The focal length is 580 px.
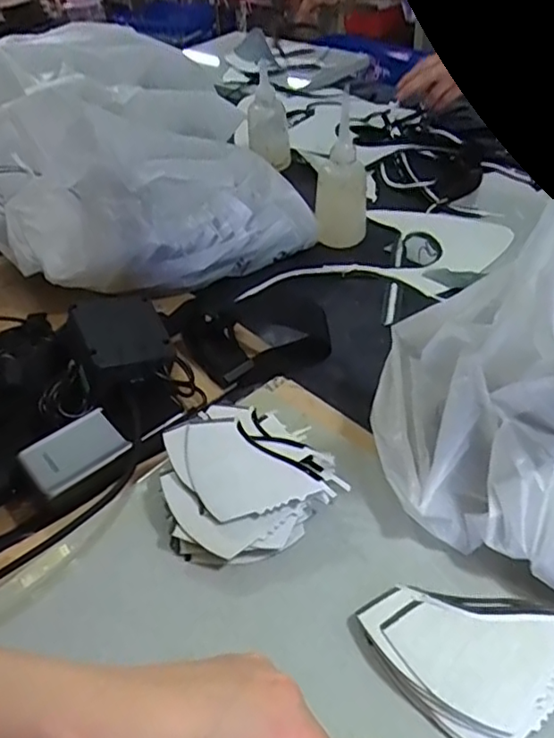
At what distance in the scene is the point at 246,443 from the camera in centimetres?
40.0

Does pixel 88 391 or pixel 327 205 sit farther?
pixel 327 205

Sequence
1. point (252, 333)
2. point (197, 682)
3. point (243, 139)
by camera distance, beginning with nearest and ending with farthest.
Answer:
point (197, 682) → point (252, 333) → point (243, 139)

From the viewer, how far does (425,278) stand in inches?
26.21

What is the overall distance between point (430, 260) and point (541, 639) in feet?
1.55

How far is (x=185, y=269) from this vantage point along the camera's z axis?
2.090 ft

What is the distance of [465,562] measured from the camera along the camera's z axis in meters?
0.37

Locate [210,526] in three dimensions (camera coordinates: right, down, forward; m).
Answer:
(-0.042, 0.099, 0.368)

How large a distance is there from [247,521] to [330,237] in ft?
1.45

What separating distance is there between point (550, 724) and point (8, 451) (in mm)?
402

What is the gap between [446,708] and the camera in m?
0.29

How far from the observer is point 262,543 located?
14.48 inches

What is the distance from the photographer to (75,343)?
1.665 feet

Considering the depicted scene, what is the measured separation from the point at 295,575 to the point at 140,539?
10.5 centimetres

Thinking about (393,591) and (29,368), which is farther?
(29,368)

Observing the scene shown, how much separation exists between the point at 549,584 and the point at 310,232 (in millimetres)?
482

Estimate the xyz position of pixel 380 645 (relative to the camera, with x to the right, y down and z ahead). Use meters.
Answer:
(0.057, 0.152, 0.320)

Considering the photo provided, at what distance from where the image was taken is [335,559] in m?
0.37

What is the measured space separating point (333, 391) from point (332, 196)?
280 millimetres

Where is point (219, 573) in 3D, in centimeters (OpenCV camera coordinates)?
(-3.7, 12.9, 37.0)

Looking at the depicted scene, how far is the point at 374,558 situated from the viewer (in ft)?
1.21

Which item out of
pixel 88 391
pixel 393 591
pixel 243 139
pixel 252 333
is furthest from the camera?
pixel 243 139

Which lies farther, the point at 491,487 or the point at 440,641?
the point at 491,487
